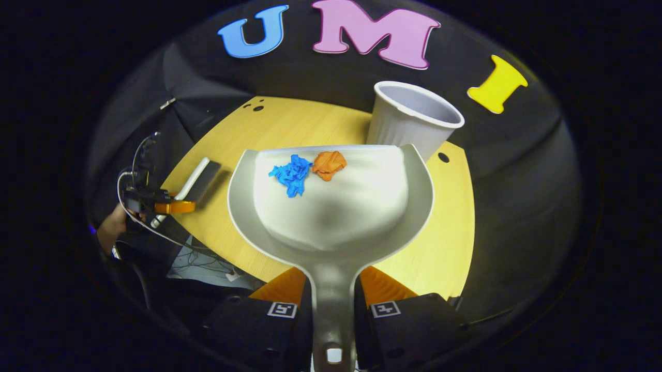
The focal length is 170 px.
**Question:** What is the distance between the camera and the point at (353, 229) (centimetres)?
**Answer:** 14 centimetres.

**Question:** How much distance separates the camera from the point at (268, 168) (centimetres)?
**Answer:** 18 centimetres.

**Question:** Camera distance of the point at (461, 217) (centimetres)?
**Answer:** 27 centimetres.

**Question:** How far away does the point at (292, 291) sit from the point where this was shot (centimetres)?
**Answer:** 8 centimetres.

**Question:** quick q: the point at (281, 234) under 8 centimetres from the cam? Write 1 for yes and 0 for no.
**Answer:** 0

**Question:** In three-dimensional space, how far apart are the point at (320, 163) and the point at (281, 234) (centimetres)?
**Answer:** 9 centimetres.

